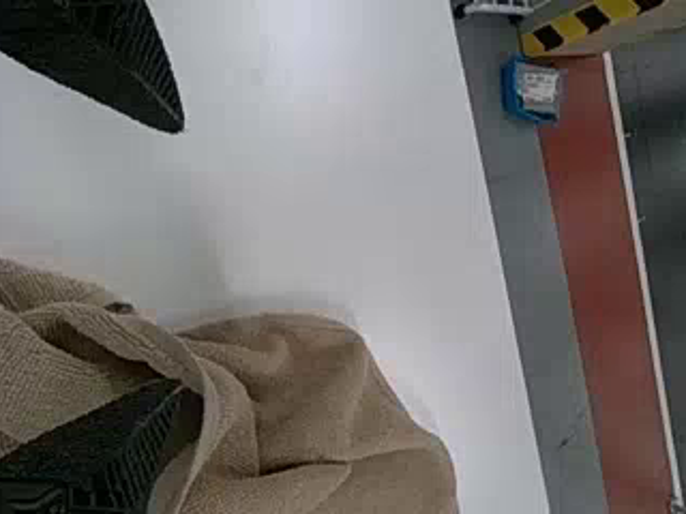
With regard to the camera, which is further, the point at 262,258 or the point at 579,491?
the point at 579,491

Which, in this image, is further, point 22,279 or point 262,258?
point 262,258

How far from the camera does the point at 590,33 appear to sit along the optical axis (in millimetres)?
1786

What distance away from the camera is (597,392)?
7.455 ft

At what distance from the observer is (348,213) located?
15.45 inches

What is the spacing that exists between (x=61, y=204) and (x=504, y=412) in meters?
0.456

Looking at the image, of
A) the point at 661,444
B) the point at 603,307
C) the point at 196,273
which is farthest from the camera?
the point at 661,444

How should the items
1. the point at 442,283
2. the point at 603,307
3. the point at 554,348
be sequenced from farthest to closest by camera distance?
the point at 603,307 > the point at 554,348 > the point at 442,283

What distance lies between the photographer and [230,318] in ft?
1.088

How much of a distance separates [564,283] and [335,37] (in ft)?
6.726

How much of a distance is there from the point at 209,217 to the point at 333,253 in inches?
4.11

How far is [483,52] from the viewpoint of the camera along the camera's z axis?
181.3cm

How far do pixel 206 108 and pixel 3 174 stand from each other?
0.414 feet

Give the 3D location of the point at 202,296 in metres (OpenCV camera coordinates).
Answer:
(-0.095, 0.027, 0.321)

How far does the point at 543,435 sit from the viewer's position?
195.5 centimetres

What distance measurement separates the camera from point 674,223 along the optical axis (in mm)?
3062

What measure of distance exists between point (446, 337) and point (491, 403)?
0.103 metres

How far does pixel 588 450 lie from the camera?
219.3cm

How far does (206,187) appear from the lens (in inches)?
12.83

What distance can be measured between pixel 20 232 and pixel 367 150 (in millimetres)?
256

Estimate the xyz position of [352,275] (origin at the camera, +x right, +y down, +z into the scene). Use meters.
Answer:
(0.009, 0.015, 0.392)

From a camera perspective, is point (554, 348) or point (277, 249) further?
point (554, 348)

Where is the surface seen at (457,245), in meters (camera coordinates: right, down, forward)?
(0.117, -0.012, 0.466)
